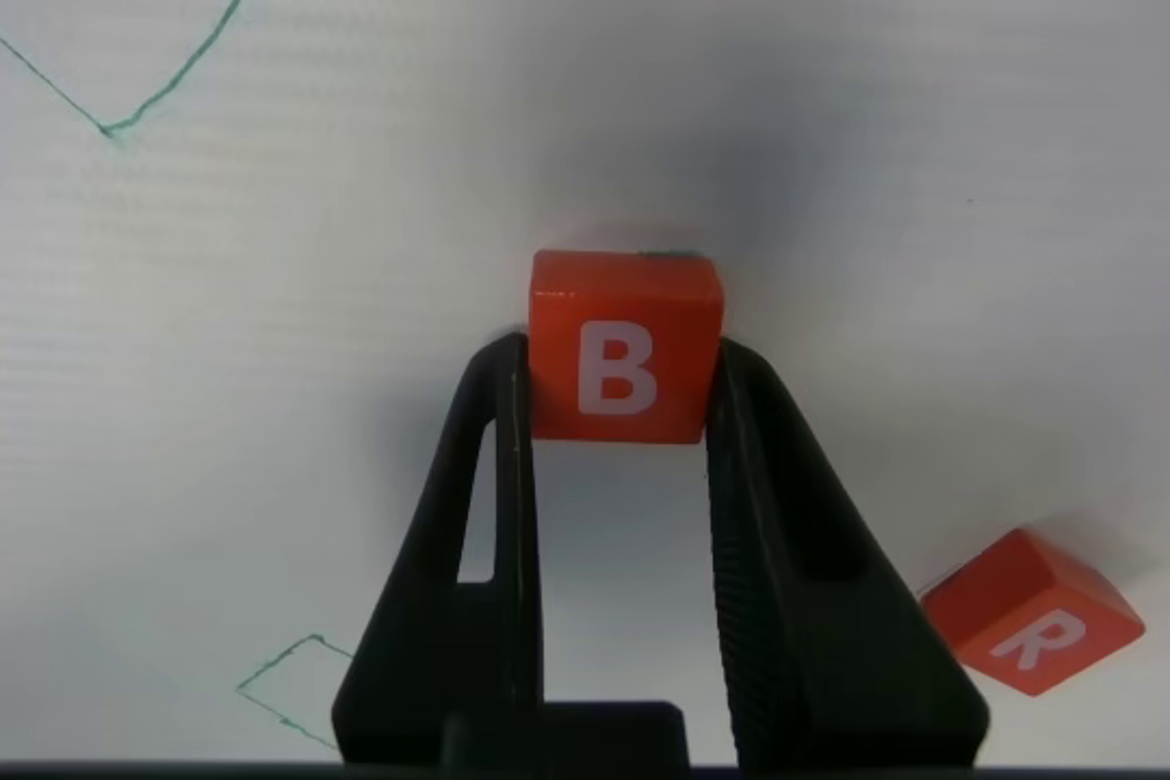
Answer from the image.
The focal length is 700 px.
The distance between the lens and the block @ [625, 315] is 0.11 meters.
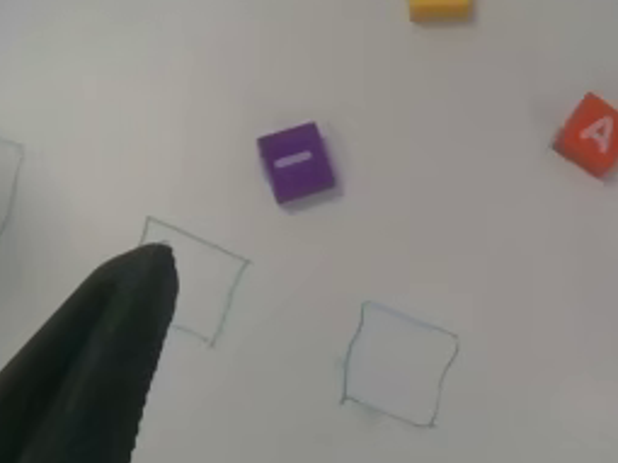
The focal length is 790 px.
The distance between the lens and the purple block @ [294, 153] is 0.37 meters.
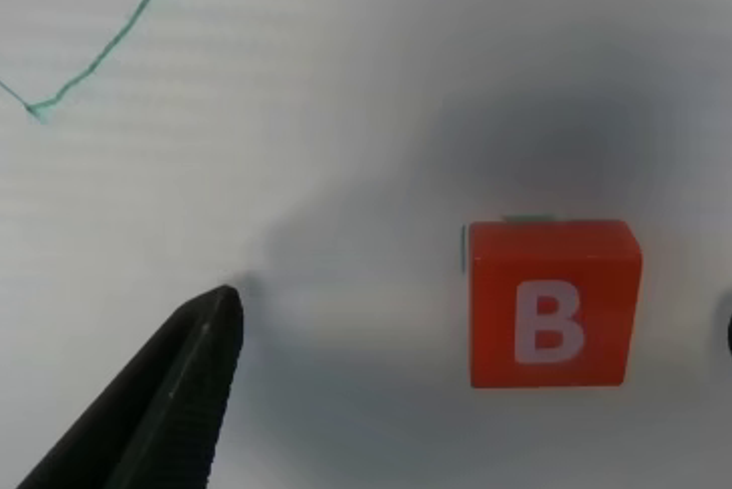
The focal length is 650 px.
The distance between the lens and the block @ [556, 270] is 0.11 meters.
